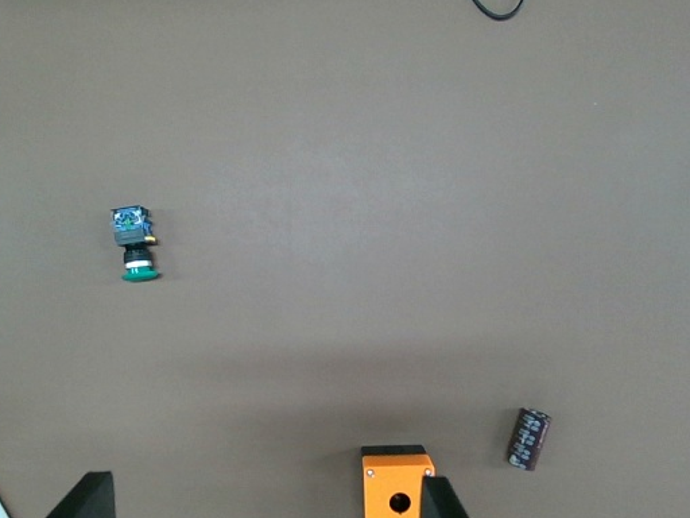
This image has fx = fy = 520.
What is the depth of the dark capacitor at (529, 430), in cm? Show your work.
Real size ≈ 6.5 cm
Opposite edges: (518, 466), (536, 410)
Size in the image = √((536 - 518)² + (466 - 410)²) = 59 px
Depth = focal length · real size / size in the image = 520 · 6.5 / 59 = 57.3 cm
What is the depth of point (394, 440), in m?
0.59
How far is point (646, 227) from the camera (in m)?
0.56
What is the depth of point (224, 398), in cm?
59.9
